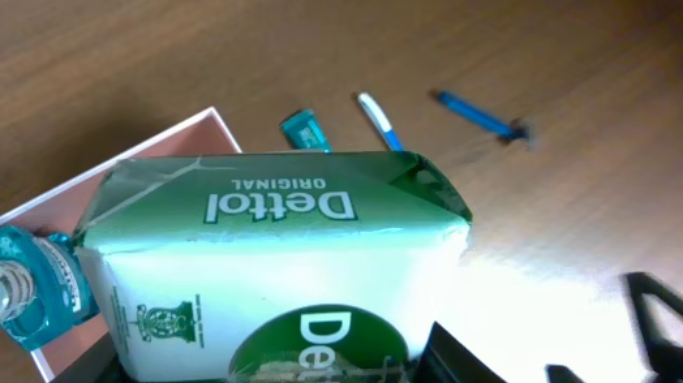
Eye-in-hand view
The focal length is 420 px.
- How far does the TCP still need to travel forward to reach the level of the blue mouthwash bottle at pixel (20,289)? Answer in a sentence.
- Ignoring sideways offset, the blue mouthwash bottle at pixel (20,289) is ahead of the fingertips along the gripper's axis by 10.0 centimeters.
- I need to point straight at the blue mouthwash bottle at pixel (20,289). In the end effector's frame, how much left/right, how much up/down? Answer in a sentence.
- It's 13.7 centimeters to the left and 8.3 centimeters down in the gripper's frame.
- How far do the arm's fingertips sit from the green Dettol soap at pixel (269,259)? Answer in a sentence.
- The gap from the gripper tips to the green Dettol soap at pixel (269,259) is around 4.3 centimeters.
